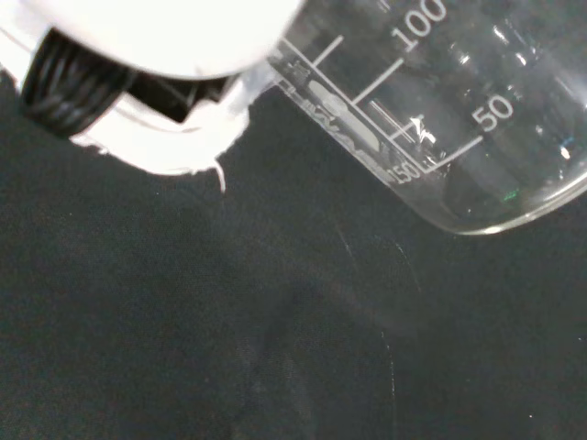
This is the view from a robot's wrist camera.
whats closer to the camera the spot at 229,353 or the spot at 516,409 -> the spot at 229,353
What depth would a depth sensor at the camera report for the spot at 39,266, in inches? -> 8.3 in
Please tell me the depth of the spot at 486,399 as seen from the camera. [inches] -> 12.4 in
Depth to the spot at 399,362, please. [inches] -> 11.3 in
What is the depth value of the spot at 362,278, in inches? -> 11.1 in
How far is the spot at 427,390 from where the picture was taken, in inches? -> 11.6 in
